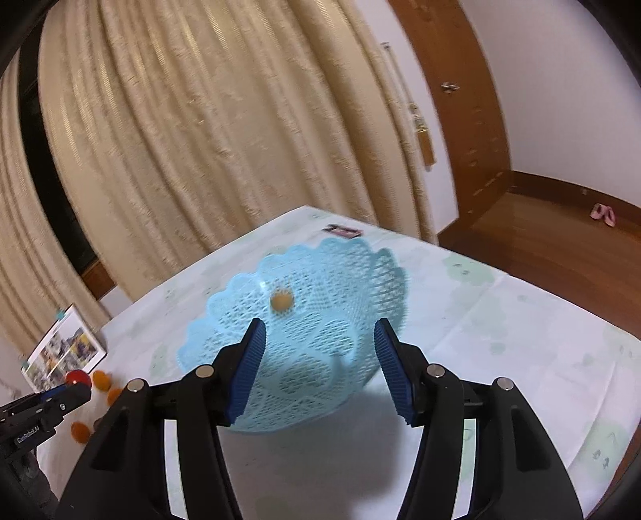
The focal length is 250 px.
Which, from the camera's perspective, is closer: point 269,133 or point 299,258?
point 299,258

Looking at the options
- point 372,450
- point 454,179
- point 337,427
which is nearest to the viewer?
point 372,450

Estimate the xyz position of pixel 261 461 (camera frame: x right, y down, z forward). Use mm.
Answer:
(-43, 150, 136)

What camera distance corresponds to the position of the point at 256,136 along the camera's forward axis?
0.719m

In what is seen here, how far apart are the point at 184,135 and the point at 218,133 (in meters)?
0.157

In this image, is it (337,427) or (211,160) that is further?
(211,160)

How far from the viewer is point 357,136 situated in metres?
0.801

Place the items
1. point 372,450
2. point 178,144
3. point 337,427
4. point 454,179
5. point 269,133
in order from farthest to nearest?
point 454,179 > point 269,133 > point 178,144 > point 337,427 > point 372,450

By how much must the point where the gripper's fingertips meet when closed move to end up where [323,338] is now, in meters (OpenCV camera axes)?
(0.004, 0.035, 0.093)

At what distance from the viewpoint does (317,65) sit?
65.0 cm

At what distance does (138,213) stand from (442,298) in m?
0.719

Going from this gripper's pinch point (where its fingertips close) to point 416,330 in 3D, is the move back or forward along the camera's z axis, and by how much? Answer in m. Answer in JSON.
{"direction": "forward", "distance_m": 0.063}

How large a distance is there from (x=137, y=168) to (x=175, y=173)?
17.5 centimetres

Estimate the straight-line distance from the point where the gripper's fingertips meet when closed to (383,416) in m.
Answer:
0.083

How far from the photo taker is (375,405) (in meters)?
0.151

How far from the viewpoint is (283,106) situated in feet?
2.144

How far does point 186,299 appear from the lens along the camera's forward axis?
0.423 meters

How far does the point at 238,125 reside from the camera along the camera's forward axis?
0.679 metres

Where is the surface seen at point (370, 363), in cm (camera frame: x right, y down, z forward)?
(3.8, 7.3, 16.5)

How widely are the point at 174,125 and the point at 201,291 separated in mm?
570

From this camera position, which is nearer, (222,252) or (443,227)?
(222,252)

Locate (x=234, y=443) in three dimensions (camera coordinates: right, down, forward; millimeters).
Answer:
(-70, 151, 155)

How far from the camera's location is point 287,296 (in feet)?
0.903

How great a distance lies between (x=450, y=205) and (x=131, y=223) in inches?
60.85

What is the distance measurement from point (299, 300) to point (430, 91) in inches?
53.72

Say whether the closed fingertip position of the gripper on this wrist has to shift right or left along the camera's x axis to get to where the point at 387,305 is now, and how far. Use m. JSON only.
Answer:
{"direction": "right", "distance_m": 0.056}

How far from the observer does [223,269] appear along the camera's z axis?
1.543 feet
